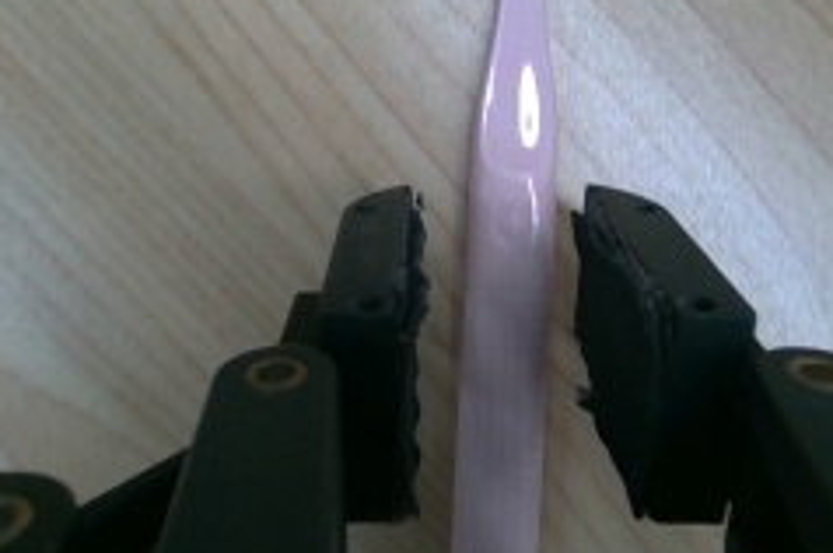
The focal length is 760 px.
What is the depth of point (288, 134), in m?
0.120
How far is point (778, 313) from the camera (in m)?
0.116
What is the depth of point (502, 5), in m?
0.118
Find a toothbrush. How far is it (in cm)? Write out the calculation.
Location: (512, 152)
Edge pixels: (471, 204), (555, 208)
Size in pixels = sqrt((555 - 471)^2 + (208 - 204)^2) = 84 px
Physical size ≈ 1.3 cm
Distance = focal length * physical size / size in pixels = 760 * 1.3 / 84 = 11.8 cm
